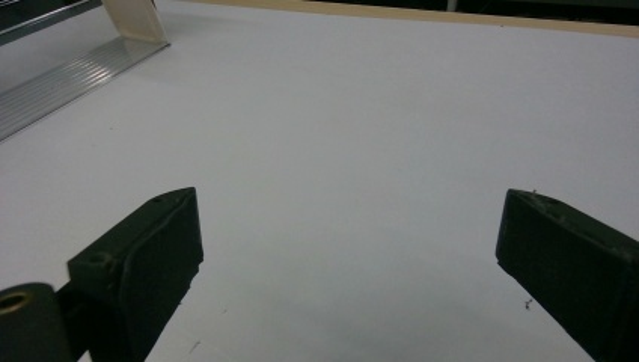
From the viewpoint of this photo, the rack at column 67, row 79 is 35.3 centimeters away.
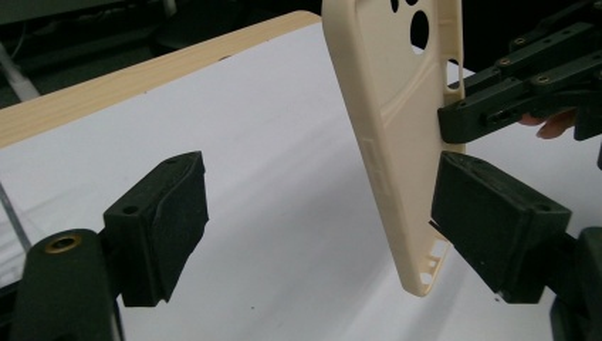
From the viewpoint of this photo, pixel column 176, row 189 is 7.8 centimeters away.
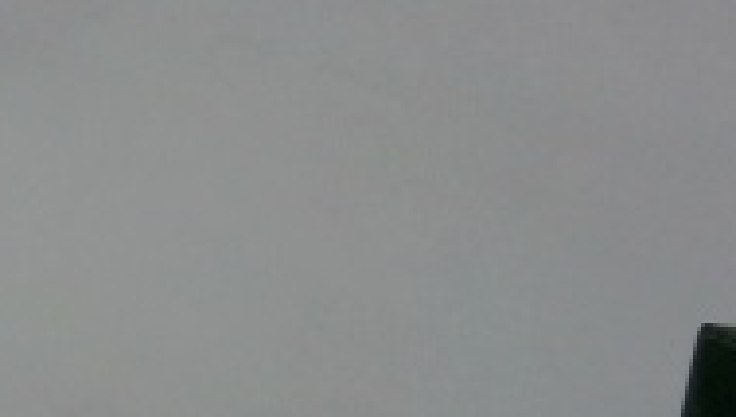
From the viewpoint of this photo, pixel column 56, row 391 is 19.3 centimeters away.
